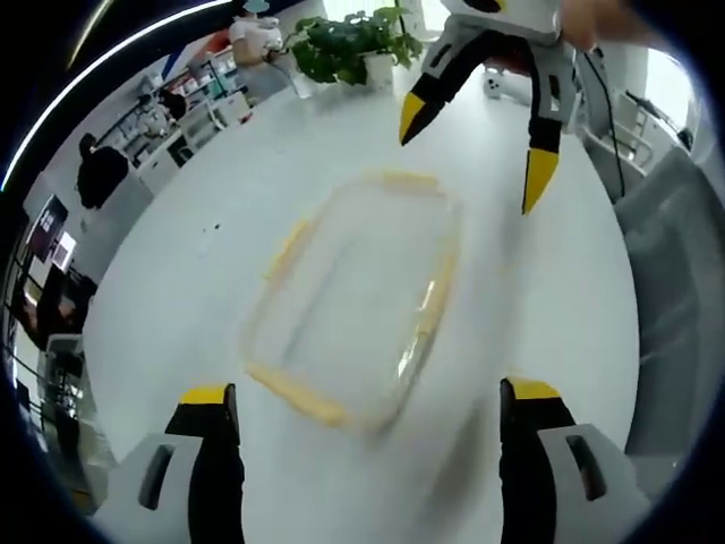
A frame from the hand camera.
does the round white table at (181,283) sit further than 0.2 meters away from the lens Yes
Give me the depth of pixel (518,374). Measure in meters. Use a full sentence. The distance from the camera to pixel (518,374) is 0.151 meters.
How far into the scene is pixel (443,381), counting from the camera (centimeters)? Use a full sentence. Along the camera's viewing axis, pixel (443,381) is 16.4 centimeters out.
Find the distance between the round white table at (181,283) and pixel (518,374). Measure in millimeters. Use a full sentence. A straight line from the round white table at (181,283) to pixel (518,374) would be 428 millimeters long.
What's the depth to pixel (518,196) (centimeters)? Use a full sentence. Seen from the camera, pixel (518,196) lies at a depth of 24.3 centimeters.
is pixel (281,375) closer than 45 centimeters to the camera Yes
